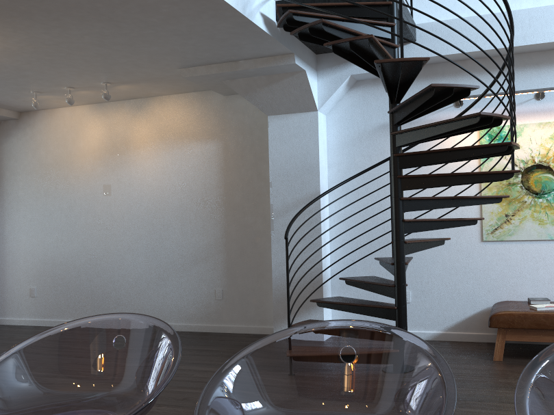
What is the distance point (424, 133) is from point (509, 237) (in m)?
2.03

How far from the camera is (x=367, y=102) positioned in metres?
6.82

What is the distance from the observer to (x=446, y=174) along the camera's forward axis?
5.03 meters

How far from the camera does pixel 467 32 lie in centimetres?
615

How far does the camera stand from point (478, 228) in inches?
250

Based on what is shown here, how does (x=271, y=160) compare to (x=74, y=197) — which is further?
(x=74, y=197)

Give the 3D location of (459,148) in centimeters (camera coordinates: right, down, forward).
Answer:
(145, -47, 480)

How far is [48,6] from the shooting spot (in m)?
4.71

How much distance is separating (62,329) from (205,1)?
354cm

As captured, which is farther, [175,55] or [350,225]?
[350,225]

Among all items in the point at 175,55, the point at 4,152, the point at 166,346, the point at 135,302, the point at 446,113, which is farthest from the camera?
the point at 4,152

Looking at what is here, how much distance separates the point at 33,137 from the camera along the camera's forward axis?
858cm

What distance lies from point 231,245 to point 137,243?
1.34 meters

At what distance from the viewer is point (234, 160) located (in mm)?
7421

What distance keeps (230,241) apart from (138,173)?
1576 millimetres

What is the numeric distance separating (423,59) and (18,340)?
5760 mm

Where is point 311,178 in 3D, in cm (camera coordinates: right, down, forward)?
(39, -33, 673)

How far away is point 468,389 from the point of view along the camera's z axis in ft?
14.7

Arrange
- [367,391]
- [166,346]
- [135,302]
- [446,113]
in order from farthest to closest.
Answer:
[135,302], [446,113], [166,346], [367,391]

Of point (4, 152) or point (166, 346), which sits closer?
point (166, 346)

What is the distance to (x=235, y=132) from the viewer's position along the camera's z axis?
7.42 meters

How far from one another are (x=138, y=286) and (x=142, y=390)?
6487 mm

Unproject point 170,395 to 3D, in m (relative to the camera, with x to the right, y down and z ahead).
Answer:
(-0.81, 1.43, 4.61)
